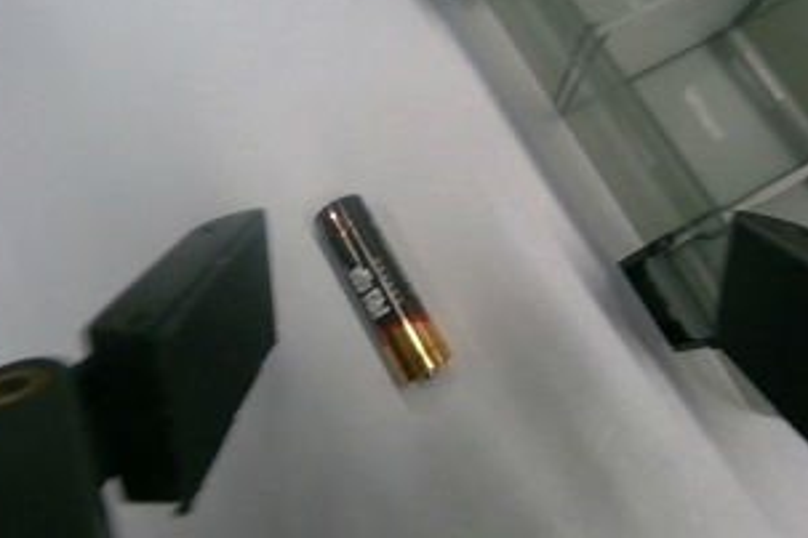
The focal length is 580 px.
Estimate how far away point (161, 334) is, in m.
0.063
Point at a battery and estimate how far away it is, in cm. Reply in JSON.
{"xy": [414, 347], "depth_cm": 13.9}
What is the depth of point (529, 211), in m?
0.163
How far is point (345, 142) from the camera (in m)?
0.167
